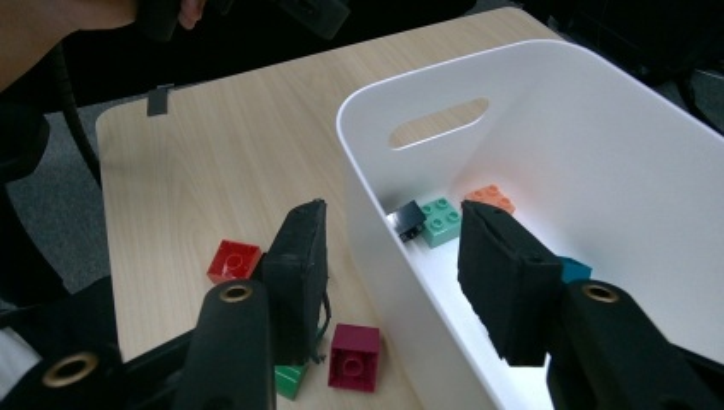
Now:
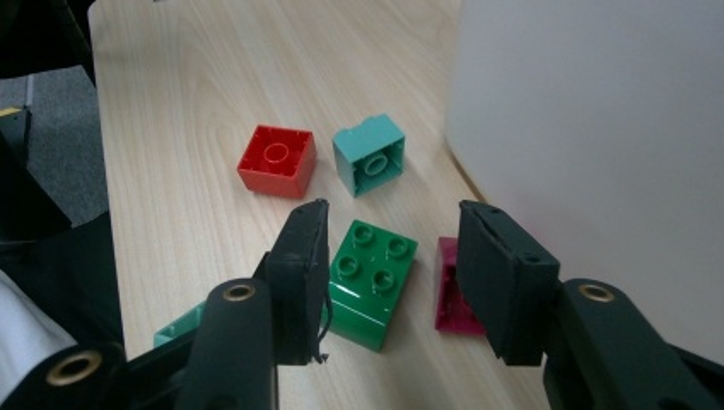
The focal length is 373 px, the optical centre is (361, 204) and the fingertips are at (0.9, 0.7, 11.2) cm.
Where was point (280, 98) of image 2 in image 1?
[241, 209]
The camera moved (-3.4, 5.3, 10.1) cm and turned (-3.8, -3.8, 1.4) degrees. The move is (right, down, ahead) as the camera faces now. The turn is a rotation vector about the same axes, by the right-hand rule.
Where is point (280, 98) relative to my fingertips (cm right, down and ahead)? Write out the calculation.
Match in image 1: (241, 209)
Lens distortion: small
Without the rotation = (241, 209) rotated by (3.8, 3.8, -1.4) degrees = (268, 187)
Disparity in y = 187 - 98 = 89 px
Pixels from centre = 187 - 204 = -17 px
Depth = (focal length * move down - pixels from centre * move ahead) / disparity = (373 * 5.3 - (-17) * 10.1) / 89 = (1976.9 - (-171.7)) / 89 = 2148.6 / 89 = 24.1 cm
Right of the camera = (x - centre x) * depth / focal length = (280 - 361) * 24.1 / 373 = -5.2 cm
Down from the camera = (y - centre y) * depth / focal length = (98 - 204) * 24.1 / 373 = -6.8 cm
From the fingertips = (right, down, depth) - fingertips = (-5.2, -6.8, 24.1) - (0.9, 0.7, 11.2) = (-6.1, -7.5, 12.9) cm
Is that point where the fingertips would close? no
